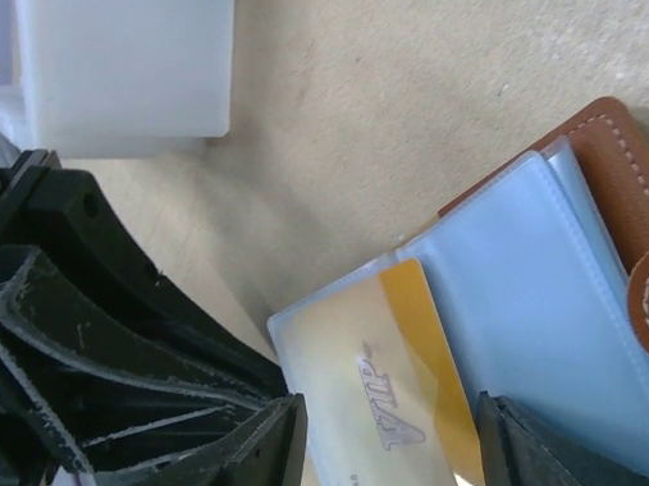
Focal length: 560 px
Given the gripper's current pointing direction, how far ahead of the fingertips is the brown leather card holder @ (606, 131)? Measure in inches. 0.8 in from the fingertips.
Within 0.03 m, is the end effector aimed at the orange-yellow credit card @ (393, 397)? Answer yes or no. Yes.
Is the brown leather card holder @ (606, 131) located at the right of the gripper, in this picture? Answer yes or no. Yes.
